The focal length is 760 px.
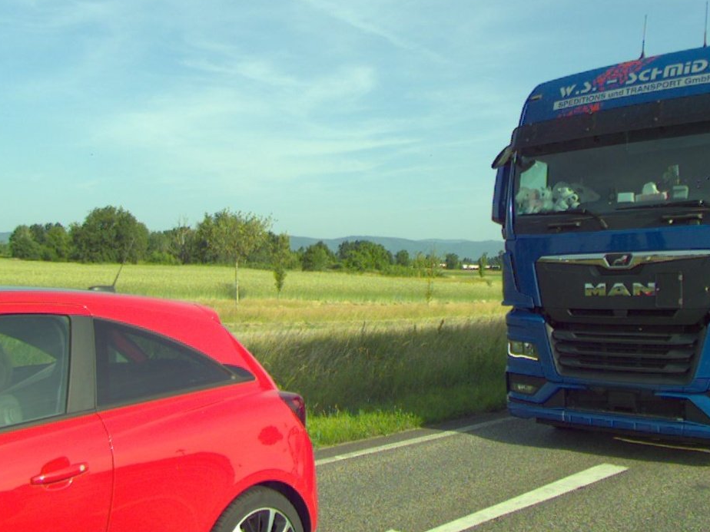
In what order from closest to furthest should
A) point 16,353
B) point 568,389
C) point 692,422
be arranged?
point 16,353
point 692,422
point 568,389

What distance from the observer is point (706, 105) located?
24.0ft

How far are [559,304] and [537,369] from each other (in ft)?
2.19

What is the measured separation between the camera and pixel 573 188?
8.84m

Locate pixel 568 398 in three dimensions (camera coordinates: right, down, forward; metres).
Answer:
(1.98, 1.22, 7.66)

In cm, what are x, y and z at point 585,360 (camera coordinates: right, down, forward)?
(211, 86, 761)

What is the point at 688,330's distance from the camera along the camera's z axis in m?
7.08

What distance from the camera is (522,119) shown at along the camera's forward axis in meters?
8.34

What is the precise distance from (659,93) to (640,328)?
2.06 metres

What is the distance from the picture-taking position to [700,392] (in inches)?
277

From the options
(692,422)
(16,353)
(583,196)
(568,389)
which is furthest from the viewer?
(583,196)

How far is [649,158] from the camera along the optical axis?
28.4 feet

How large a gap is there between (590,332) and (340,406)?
12.8 ft

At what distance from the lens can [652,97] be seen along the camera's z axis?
758 centimetres

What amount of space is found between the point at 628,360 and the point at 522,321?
1.05 m

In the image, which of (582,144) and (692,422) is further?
(582,144)

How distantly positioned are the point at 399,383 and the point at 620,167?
4.66 metres

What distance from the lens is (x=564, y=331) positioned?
775 cm

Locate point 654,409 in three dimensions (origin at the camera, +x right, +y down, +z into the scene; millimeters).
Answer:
(2596, 1236, 7279)

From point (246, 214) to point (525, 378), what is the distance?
81.5 ft

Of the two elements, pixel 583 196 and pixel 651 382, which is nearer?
pixel 651 382

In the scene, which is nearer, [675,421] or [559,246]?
[675,421]

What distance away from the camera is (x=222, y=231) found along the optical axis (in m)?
33.2
